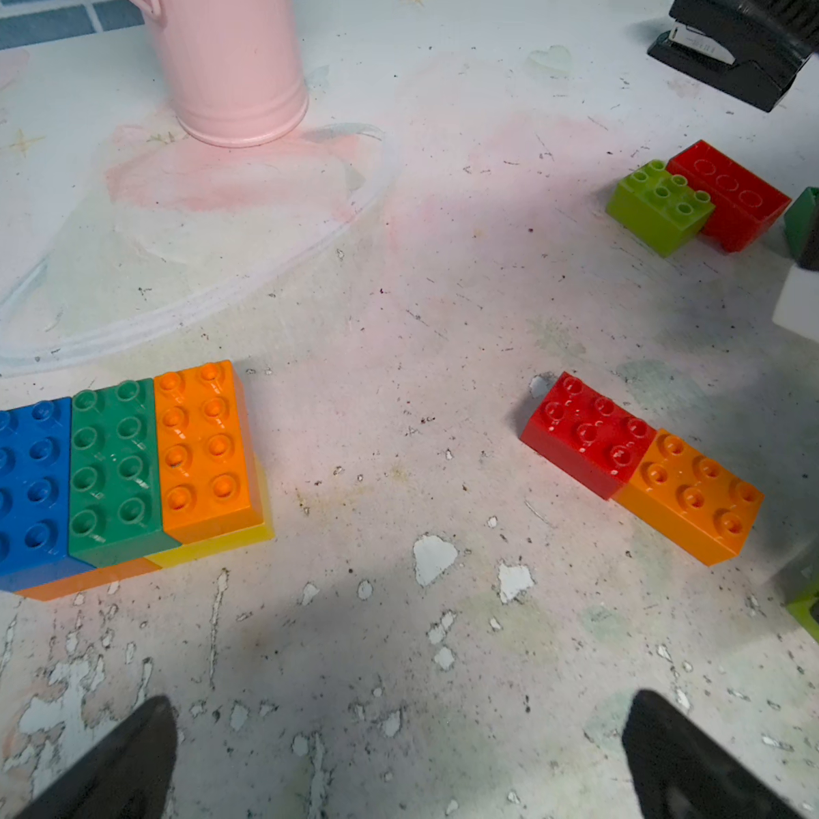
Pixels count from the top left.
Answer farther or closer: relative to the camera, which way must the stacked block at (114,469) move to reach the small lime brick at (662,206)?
farther
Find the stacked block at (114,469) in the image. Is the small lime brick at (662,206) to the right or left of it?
right
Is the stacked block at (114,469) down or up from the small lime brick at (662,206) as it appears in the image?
down
